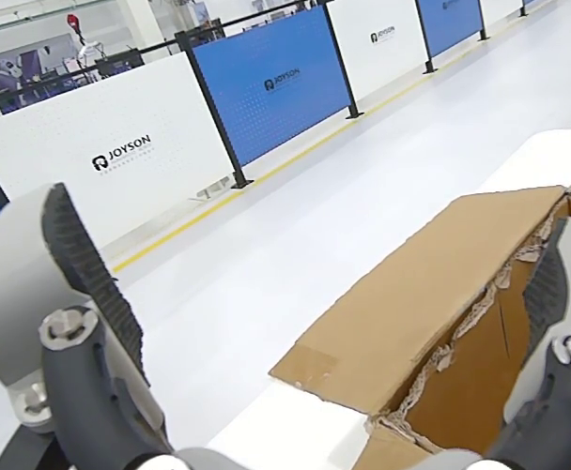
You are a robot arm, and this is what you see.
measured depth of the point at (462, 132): 9.4 feet
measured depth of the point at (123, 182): 9.6 feet
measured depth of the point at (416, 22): 13.5 feet
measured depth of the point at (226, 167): 10.8 feet
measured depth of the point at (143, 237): 10.3 feet
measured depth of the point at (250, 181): 11.3 feet
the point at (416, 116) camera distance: 11.4 feet
